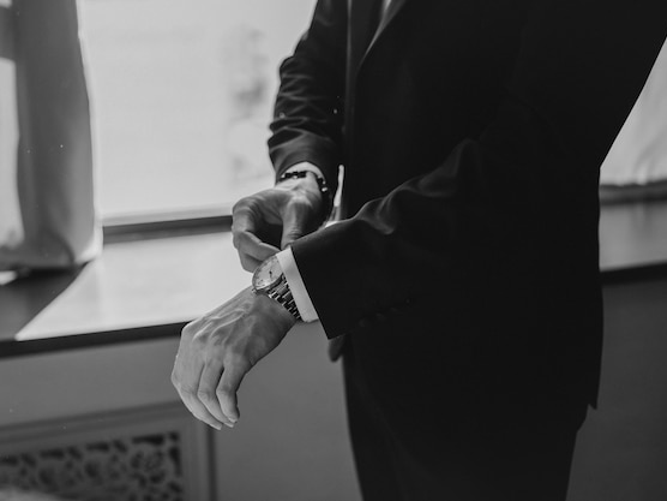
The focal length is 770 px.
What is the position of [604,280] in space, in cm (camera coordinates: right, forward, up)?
(51, 146, -6)

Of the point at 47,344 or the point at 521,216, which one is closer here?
the point at 521,216

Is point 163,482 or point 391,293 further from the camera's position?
point 163,482

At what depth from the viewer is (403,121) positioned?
0.81 metres

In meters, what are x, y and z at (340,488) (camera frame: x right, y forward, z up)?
(0.01, 1.49, -0.46)

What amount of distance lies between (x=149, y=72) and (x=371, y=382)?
984mm

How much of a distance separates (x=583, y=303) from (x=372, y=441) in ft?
1.15

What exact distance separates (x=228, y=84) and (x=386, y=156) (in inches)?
35.9

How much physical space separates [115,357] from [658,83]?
1326 mm

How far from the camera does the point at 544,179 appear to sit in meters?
0.66

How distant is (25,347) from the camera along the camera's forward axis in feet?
4.00

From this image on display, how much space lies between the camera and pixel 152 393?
4.41 feet

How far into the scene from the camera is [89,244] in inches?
59.6

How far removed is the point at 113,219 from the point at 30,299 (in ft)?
1.16

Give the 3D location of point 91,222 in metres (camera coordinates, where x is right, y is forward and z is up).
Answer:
(-0.48, 1.51, 0.05)

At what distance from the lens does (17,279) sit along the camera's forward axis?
147cm

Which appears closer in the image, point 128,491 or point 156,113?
point 128,491

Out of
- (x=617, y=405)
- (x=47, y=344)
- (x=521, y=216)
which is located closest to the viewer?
(x=521, y=216)

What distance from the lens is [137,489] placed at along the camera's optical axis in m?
1.37

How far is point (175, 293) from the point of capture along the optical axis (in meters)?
1.42

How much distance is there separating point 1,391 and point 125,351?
21 centimetres

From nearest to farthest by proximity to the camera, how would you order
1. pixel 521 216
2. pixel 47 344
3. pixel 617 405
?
1. pixel 521 216
2. pixel 47 344
3. pixel 617 405

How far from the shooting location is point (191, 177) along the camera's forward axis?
172 cm
